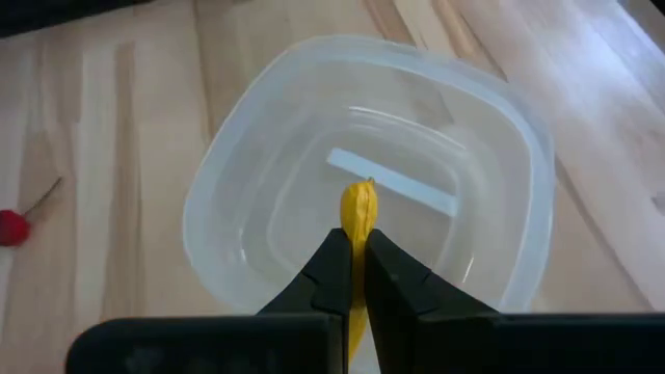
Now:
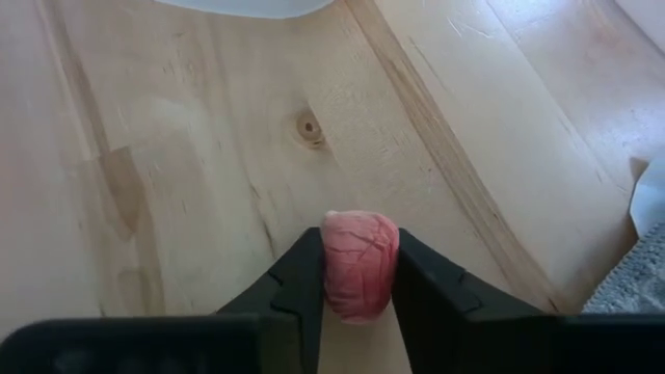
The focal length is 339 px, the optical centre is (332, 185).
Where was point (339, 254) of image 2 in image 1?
moved
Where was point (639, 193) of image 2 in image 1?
out of view
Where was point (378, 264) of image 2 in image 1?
moved
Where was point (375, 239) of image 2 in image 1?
moved
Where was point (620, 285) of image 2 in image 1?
out of view
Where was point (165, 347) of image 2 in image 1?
on the gripper
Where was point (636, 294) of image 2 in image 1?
out of view
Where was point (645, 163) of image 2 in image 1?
out of view
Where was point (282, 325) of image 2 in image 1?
on the gripper
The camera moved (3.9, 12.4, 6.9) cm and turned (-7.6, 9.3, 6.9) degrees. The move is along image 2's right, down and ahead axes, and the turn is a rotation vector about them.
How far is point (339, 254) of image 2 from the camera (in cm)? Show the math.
Same point in image 1: it moved, so can't triangulate
Depth by eye ~ 8.7 cm
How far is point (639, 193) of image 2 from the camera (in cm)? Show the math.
Same point in image 1: out of view, so can't triangulate
Depth by eye ~ 11.1 cm
